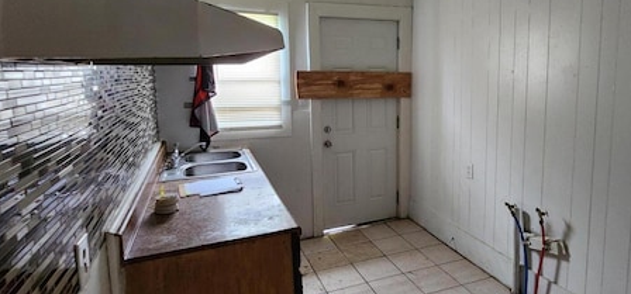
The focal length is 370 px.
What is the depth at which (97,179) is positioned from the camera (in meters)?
1.26

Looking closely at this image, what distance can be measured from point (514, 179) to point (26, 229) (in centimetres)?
249

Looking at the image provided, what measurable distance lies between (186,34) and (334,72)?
2.86 meters

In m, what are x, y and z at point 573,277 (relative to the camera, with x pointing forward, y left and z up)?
(2.04, -1.49, -0.76)

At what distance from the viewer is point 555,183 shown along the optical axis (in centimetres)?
209

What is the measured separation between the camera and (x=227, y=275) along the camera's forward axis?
4.86ft

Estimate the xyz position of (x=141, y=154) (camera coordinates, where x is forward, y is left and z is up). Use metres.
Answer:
(2.21, 0.95, -0.03)

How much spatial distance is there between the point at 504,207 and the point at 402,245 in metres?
1.04

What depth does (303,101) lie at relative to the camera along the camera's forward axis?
3372mm

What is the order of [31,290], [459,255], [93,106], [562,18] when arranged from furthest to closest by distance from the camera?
[459,255]
[562,18]
[93,106]
[31,290]

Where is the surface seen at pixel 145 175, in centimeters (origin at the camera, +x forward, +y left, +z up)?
(210, 88, -14)

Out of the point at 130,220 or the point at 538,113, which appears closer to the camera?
the point at 130,220

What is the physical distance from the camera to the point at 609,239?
5.96 ft

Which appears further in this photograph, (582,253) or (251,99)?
(251,99)

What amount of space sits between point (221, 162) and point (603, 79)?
2467mm

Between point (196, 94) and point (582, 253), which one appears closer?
point (582, 253)

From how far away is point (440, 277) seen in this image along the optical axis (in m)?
2.72

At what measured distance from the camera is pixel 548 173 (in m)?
2.14

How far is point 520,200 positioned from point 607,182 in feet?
2.04

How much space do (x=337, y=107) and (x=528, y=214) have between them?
1.85 meters

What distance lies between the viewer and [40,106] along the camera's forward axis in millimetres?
857

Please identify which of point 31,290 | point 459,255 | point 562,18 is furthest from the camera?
point 459,255

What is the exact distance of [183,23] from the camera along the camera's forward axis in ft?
1.72
